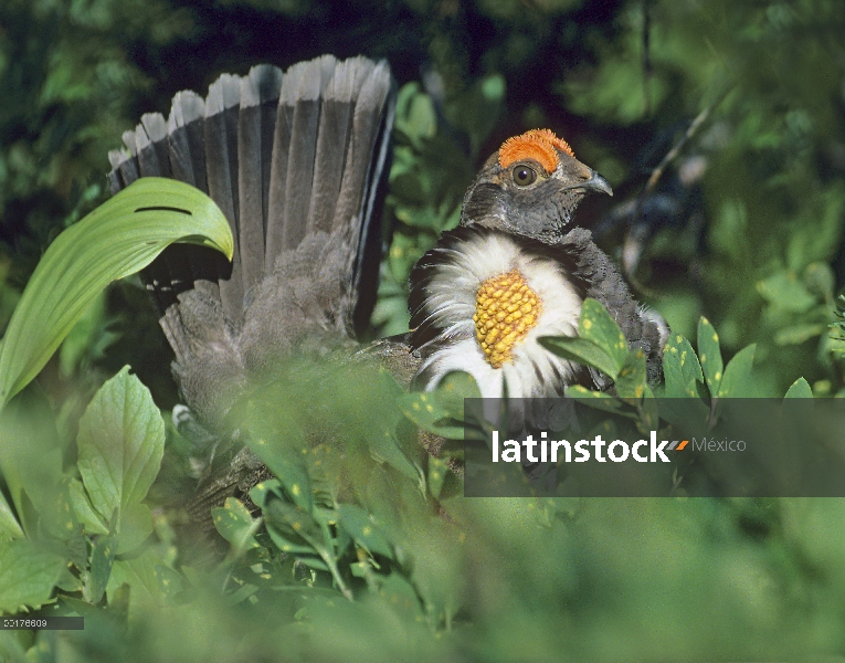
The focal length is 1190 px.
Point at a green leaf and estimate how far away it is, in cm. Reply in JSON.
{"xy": [120, 445], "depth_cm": 55.5}
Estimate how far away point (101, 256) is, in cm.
65.2
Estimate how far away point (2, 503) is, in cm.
54.2
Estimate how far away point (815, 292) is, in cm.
66.9
